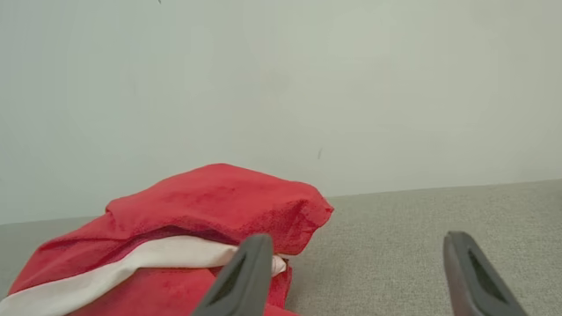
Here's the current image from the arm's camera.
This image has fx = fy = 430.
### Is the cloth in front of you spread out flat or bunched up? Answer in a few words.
Bunched up

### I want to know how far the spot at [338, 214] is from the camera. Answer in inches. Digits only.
17.5

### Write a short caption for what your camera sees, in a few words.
Red and white fabric on a gray surface

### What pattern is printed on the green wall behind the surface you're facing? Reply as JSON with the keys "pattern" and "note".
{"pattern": null, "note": "The wall is plain and whitish, with no printed pattern."}

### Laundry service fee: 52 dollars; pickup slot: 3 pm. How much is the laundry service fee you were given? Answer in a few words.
52 dollars

